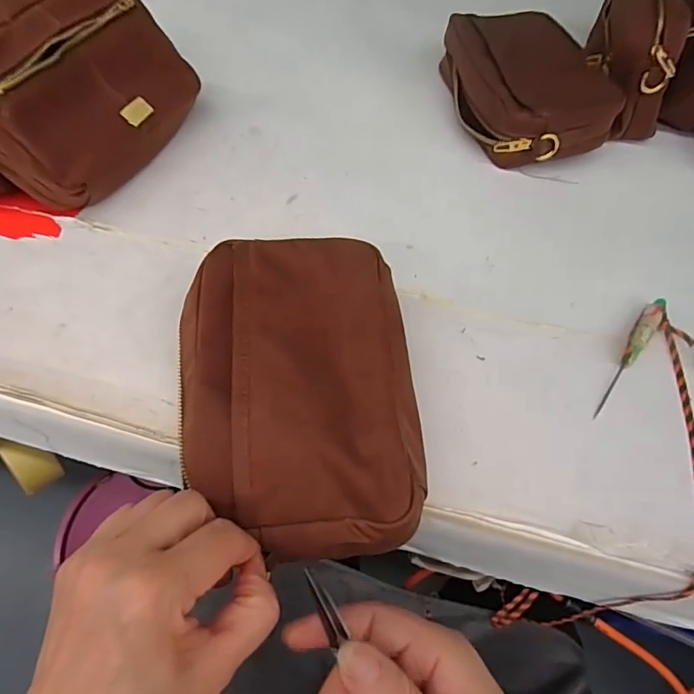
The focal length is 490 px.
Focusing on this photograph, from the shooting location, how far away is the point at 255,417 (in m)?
0.25

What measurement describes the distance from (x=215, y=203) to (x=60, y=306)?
0.15 m

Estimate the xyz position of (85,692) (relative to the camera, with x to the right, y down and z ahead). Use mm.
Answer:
(-92, 121, 172)

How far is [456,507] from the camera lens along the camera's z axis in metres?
0.29

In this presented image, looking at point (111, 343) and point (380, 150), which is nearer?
point (111, 343)

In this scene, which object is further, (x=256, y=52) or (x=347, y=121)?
(x=256, y=52)

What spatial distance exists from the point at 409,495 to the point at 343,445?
0.04 metres

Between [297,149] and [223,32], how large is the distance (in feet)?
0.78

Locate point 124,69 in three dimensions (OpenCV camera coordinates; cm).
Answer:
(-18.8, -23.4, 40.2)

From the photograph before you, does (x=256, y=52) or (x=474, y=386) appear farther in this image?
(x=256, y=52)

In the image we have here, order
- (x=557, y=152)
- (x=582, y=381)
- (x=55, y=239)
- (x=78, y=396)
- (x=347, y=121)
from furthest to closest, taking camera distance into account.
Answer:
(x=347, y=121), (x=557, y=152), (x=55, y=239), (x=582, y=381), (x=78, y=396)

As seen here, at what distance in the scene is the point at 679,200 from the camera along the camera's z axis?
1.556 feet

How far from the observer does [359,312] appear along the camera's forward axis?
29.7 cm

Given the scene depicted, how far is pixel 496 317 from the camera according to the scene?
37.2 centimetres

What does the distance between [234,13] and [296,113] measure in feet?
0.73

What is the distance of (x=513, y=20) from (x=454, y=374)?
1.414 ft

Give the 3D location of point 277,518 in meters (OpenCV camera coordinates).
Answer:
(-0.035, 0.085, 0.242)

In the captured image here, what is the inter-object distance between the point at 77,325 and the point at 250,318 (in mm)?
152

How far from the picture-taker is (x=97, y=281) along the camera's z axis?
369mm

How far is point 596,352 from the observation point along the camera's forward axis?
356 mm

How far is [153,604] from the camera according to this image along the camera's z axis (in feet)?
0.58

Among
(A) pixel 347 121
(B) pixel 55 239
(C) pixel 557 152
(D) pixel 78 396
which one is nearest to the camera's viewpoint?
(D) pixel 78 396

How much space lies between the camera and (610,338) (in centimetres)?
36.1
